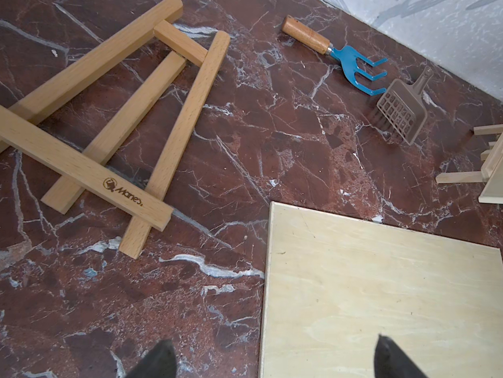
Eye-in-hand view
The distance separating the small easel located at [6, 125] from the fingertips is 0.28 meters.
Right now, the pale wooden board located at [362, 279] is 0.30 meters from the gripper tips.
